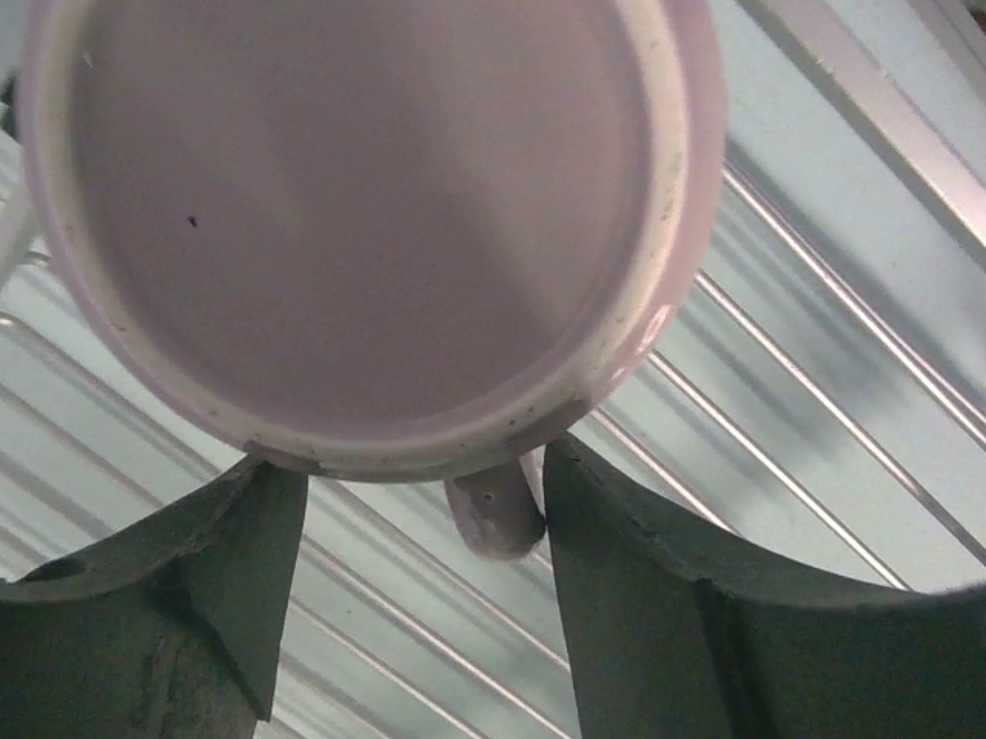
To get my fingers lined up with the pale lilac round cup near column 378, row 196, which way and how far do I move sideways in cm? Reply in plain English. About 0.6 centimeters to the left, I think.
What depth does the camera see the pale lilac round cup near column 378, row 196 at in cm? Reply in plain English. 9.6 centimeters.
